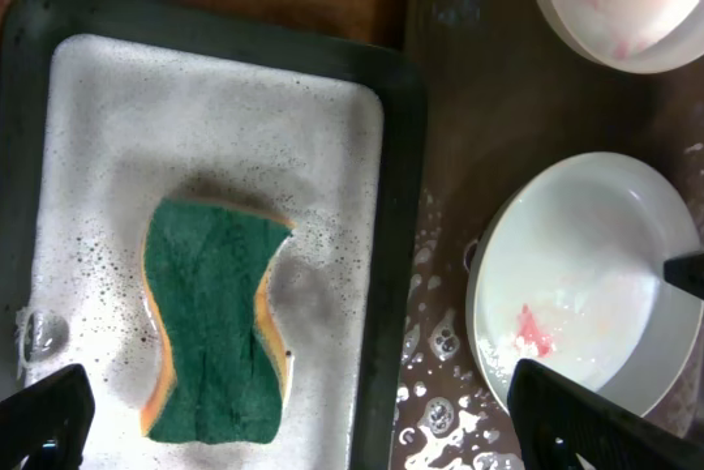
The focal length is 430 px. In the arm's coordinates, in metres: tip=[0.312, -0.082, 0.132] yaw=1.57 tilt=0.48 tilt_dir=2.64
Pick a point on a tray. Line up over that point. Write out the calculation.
Tray: pixel (16, 196)
Going straight down, the gripper lands at: (245, 298)
Error right in the image: about -0.105 m
Error up in the image: about 0.048 m
Image right, in the arm's axes = (cos(yaw), sin(yaw)) = (cos(1.57), sin(1.57)) = (0.001, 1.000)
Image up, in the arm's axes = (-sin(yaw), cos(yaw)) = (-1.000, 0.001)
Move = error right * image right + error up * image up = -0.105 * (0.001, 1.000) + 0.048 * (-1.000, 0.001) = (-0.048, -0.105) m
New position = tip + move = (0.312, -0.082) + (-0.048, -0.105) = (0.264, -0.187) m
Length of the move = sqrt((-0.048)^2 + (-0.105)^2) = 0.115 m
Lined up before the move (within 0.02 m)? 0.115 >= 0.02, so no
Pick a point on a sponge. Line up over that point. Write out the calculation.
Sponge: pixel (211, 320)
Going straight down, the gripper lands at: (245, 298)
Error right in the image: about -0.016 m
Error up in the image: about -0.009 m
Image right, in the arm's axes = (cos(yaw), sin(yaw)) = (cos(1.57), sin(1.57)) = (0.001, 1.000)
Image up, in the arm's axes = (-sin(yaw), cos(yaw)) = (-1.000, 0.001)
Move = error right * image right + error up * image up = -0.016 * (0.001, 1.000) + (-0.009) * (-1.000, 0.001) = (0.009, -0.016) m
New position = tip + move = (0.312, -0.082) + (0.009, -0.016) = (0.321, -0.098) m
Length of the move = sqrt(0.009^2 + (-0.016)^2) = 0.018 m
Lined up before the move (within 0.02 m)? 0.018 < 0.02, so yes
